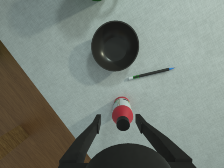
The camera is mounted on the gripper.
the camera and the pen at 150,73 less than 20 cm apart? (Y/N)
=> N.
i need the depth for the bottle at 122,113
Roughly is fine. Tell me briefly.
=> Somewhere near 22 cm.
Next, the distance between the pen at 150,73 and pixel 196,58. Roughly is fine. Tell me briefly.
=> Looks like 13 cm.
Along the viewing direction, how far away is the bowl at 115,46? Roughly is fine. Tell me briefly.
=> Around 27 cm.
Would you say pixel 196,58 sits under 10 cm away from the camera? (Y/N)
=> N.
How much is the distance from pixel 1,21 to the bottle at 122,113? Roughly is fine. Tell me briefly.
=> Roughly 45 cm in a straight line.
Depth of pixel 208,37 from the viewer? Roughly is fine. Tell me briefly.
=> I'd say 25 cm.
